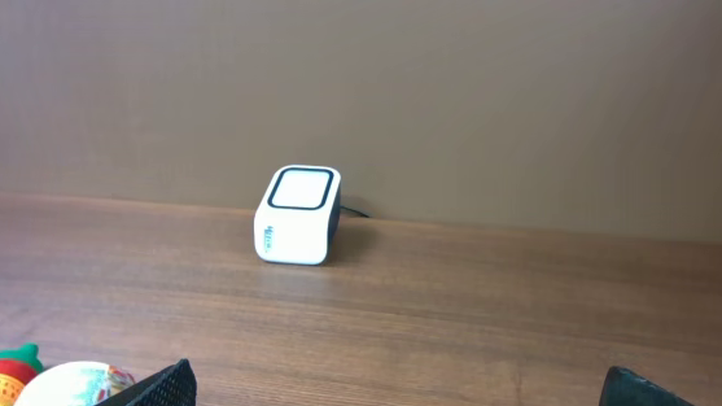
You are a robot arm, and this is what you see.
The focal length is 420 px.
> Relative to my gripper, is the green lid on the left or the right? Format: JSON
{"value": "left"}
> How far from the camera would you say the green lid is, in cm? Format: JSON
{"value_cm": 30.8}
